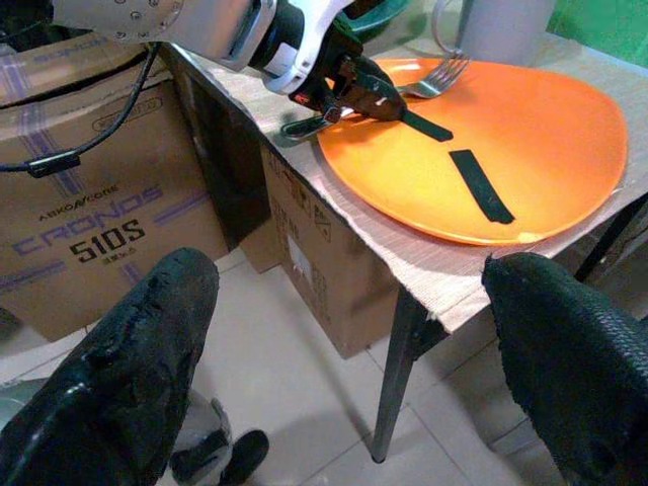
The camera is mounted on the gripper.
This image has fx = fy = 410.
the point at x=226, y=432 or the point at x=403, y=173 farther away: The point at x=226, y=432.
direct distance the point at x=524, y=469–the point at x=615, y=411: 0.853 m.
camera range to the point at x=615, y=411: 0.058 m.
